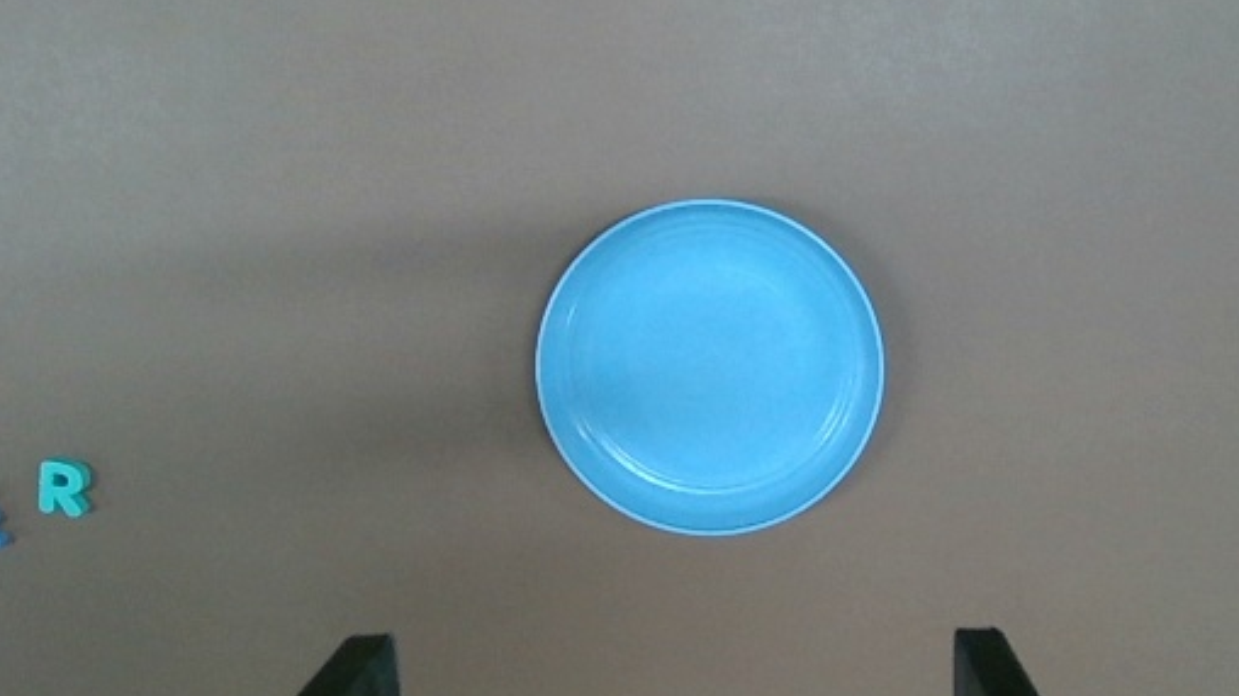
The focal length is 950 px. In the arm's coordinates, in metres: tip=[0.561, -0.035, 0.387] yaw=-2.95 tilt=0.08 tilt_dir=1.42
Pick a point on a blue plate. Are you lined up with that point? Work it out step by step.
Blue plate: pixel (711, 358)
Where the gripper would land: (732, 278)
Offset right in the picture ≈ -0.013 m
Offset up in the picture ≈ -0.047 m
Picture right, in the arm's axes = (cos(yaw), sin(yaw)) = (cos(-2.95), sin(-2.95)) = (-0.982, -0.190)
Picture up, in the arm's axes = (-sin(yaw), cos(yaw)) = (0.190, -0.982)
Move = offset right · picture right + offset up · picture up = -0.013 · (-0.982, -0.190) + (-0.047) · (0.190, -0.982) = (0.004, 0.049) m
Target = tip + move = (0.561, -0.035) + (0.004, 0.049) = (0.565, 0.014) m
Length of the move = √(0.004² + 0.049²) = 0.049 m
Lined up (within 0.02 m)? 0.049 ≥ 0.02, so no
